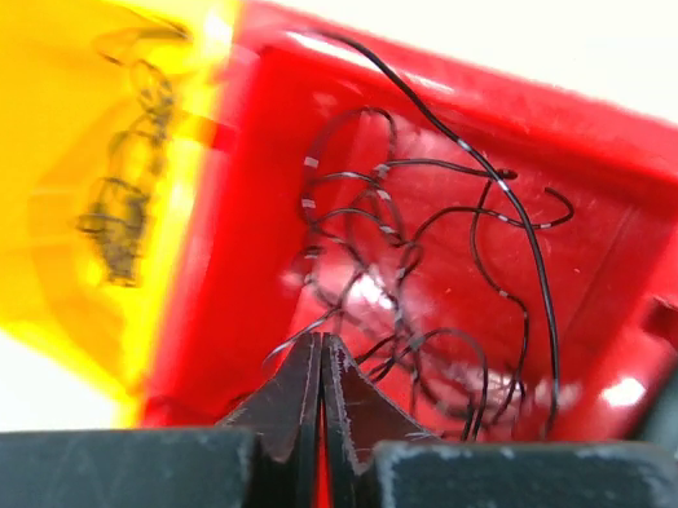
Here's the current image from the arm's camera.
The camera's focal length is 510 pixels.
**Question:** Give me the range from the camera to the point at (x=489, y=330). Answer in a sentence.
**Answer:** The camera sees the point at (x=489, y=330) at a depth of 18.6 cm.

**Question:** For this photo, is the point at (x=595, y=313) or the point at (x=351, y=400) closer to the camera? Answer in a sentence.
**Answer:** The point at (x=595, y=313) and the point at (x=351, y=400) differ in depth, and the closer of them is the point at (x=351, y=400).

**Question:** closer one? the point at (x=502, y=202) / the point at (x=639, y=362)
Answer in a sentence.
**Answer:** Checking the point at (x=502, y=202) against the point at (x=639, y=362), the one with less depth is the point at (x=639, y=362).

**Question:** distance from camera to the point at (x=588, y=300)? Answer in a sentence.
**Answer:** The point at (x=588, y=300) has a depth from the camera of 17.0 cm.

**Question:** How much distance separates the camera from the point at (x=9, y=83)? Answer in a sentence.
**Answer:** The photo places the point at (x=9, y=83) at a depth of 19.3 cm.

